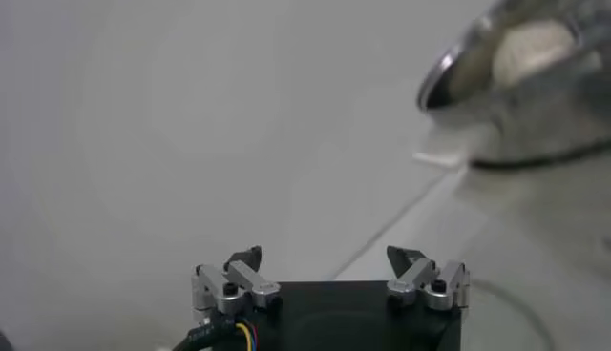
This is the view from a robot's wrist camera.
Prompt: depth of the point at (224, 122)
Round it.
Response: 0.61 m

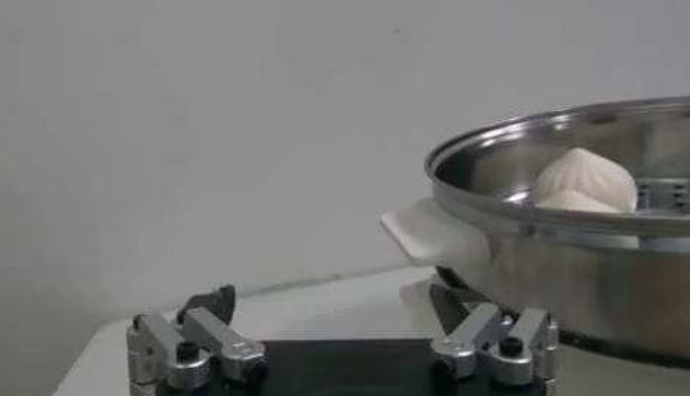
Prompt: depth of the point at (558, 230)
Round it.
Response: 0.25 m

